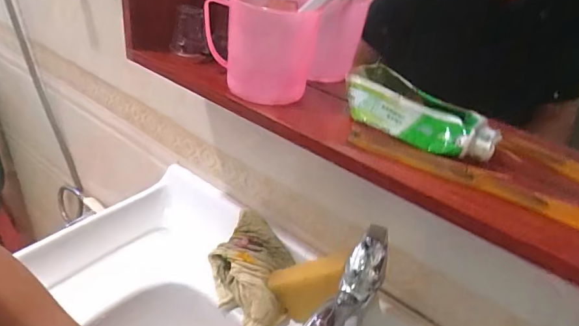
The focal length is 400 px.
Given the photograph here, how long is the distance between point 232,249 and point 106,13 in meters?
0.478

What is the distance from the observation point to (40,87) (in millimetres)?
990

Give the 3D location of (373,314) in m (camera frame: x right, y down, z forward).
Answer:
(0.111, 0.201, 0.531)

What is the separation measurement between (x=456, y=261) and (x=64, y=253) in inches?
22.24

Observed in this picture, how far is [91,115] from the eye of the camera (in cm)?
88.2

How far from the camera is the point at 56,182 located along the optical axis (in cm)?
120.8

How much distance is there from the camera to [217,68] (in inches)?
18.80

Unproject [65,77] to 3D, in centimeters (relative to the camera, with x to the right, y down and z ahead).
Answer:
(-50.5, -19.3, 88.4)

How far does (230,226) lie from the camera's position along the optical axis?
655 mm

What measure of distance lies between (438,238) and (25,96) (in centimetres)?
111.3

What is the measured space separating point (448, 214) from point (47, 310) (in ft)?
1.175

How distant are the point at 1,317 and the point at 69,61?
669 millimetres

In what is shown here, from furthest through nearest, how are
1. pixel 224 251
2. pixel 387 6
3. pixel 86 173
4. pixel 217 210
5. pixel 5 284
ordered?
pixel 86 173
pixel 387 6
pixel 217 210
pixel 224 251
pixel 5 284

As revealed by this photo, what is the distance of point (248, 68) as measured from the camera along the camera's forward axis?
0.431 meters

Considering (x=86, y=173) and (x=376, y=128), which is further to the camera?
(x=86, y=173)

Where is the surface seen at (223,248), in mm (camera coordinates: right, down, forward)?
(-99, 128, 592)

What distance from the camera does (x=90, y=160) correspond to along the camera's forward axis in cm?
97.8

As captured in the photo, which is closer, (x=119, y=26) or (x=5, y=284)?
(x=5, y=284)

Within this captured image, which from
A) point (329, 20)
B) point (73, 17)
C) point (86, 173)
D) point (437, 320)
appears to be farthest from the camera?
point (86, 173)

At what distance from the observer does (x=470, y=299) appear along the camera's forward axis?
48.2 centimetres

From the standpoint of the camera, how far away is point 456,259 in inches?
19.23

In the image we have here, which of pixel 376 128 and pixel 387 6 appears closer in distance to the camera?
pixel 376 128

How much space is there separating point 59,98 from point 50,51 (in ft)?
0.370
